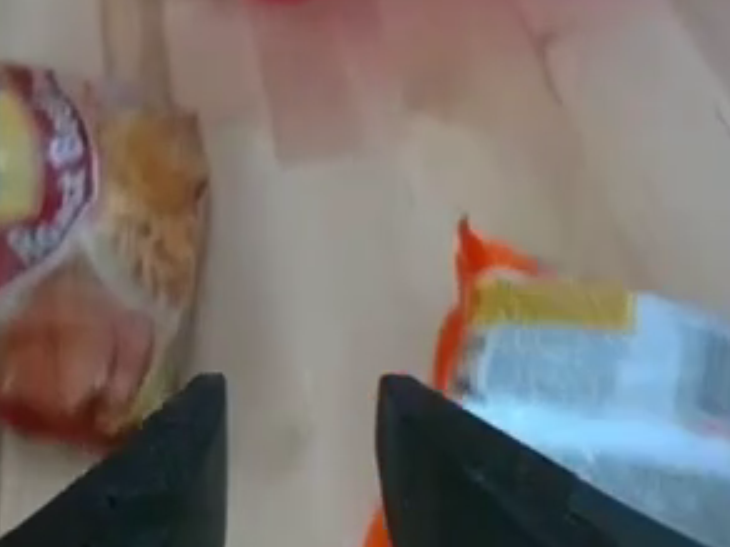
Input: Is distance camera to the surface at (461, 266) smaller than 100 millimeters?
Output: no
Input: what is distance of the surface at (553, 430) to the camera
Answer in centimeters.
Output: 17 centimeters or so.
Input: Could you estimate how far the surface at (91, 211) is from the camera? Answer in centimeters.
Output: The camera is 20 centimeters from the surface at (91, 211).
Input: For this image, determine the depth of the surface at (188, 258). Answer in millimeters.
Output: 214 millimeters.
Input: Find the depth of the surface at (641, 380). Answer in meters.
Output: It's 0.17 meters away.
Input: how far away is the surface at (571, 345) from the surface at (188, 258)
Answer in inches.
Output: About 4 inches.
